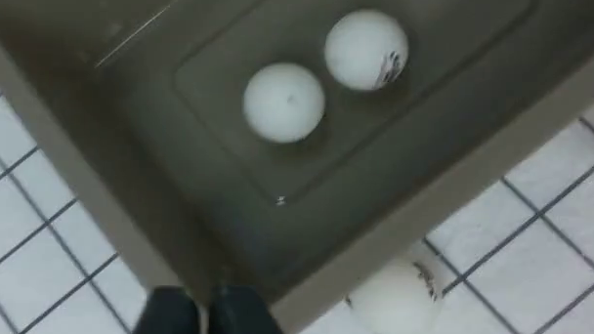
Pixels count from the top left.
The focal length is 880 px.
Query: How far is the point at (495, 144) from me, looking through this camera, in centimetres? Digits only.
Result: 35.2
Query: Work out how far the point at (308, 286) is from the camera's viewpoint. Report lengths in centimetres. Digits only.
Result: 34.9
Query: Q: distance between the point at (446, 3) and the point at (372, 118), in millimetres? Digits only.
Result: 71
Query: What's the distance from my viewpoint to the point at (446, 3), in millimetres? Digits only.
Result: 458
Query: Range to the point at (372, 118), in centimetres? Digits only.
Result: 44.6
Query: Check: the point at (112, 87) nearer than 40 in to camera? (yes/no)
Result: Yes.
